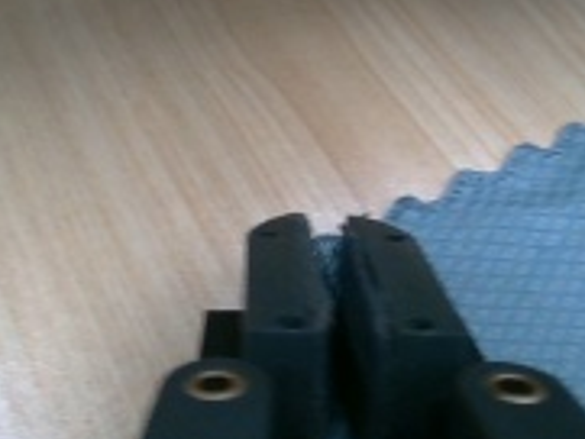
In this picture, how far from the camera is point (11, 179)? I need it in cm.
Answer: 12.2
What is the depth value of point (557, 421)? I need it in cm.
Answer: 6.5
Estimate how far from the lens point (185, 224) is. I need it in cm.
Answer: 12.1
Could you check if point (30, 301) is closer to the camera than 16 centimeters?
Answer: Yes
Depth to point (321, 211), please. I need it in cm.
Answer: 12.6
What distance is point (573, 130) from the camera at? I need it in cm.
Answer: 14.3
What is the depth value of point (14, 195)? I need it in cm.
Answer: 12.1
